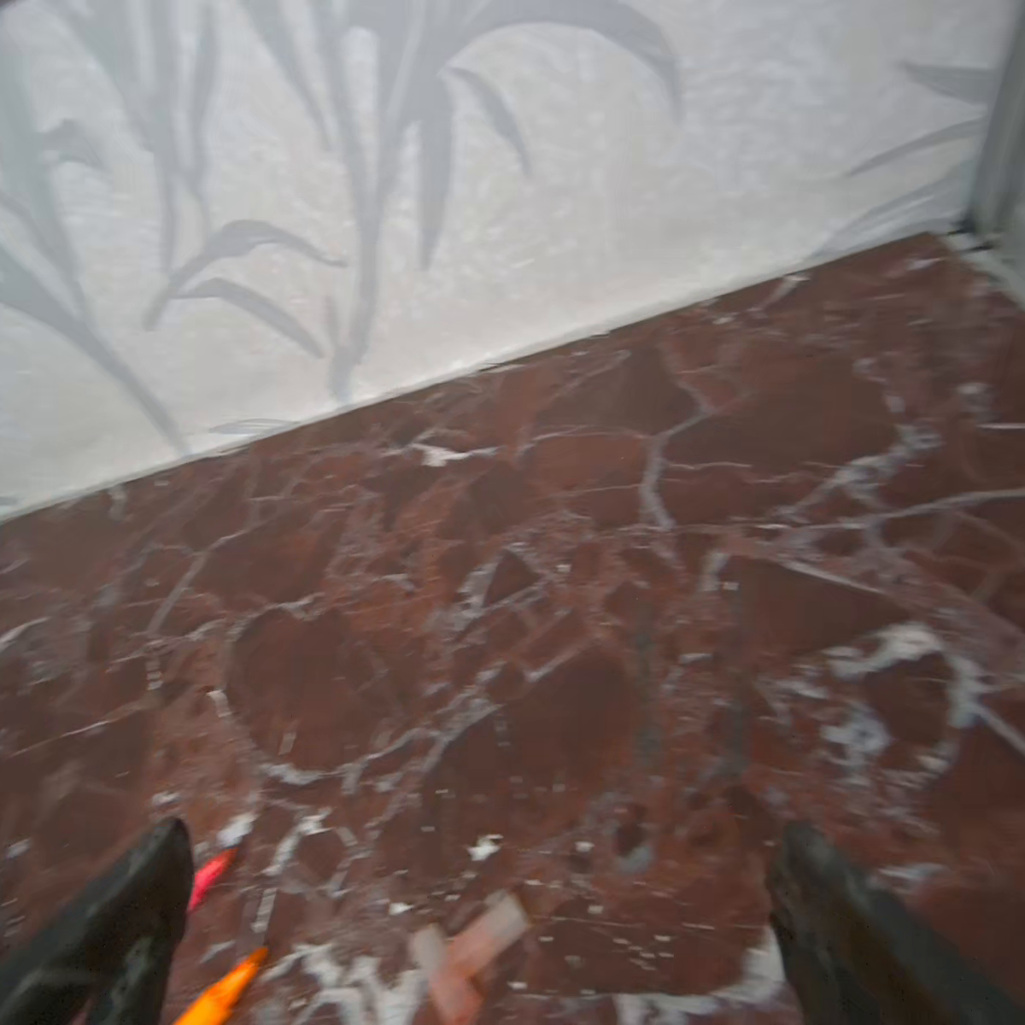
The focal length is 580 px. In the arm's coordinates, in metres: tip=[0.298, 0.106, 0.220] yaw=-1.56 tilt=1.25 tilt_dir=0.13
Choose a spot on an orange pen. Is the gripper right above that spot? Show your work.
Orange pen: at (236, 976)
Where the gripper would land: (639, 999)
Gap right in the picture ≈ -0.194 m
Gap up in the picture ≈ 0.015 m
Picture right, in the arm's axes = (cos(yaw), sin(yaw)) = (cos(-1.56), sin(-1.56)) = (0.011, -1.000)
Picture up, in the arm's axes = (-sin(yaw), cos(yaw)) = (1.000, 0.011)
Move = gap right × picture right + gap up × picture up = -0.194 × (0.011, -1.000) + 0.015 × (1.000, 0.011) = (0.013, 0.194) m
Target = tip + move = (0.298, 0.106) + (0.013, 0.194) = (0.311, 0.300) m
Distance to move = √(0.013² + 0.194²) = 0.194 m
Lined up (within 0.02 m)? 0.194 ≥ 0.02, so no
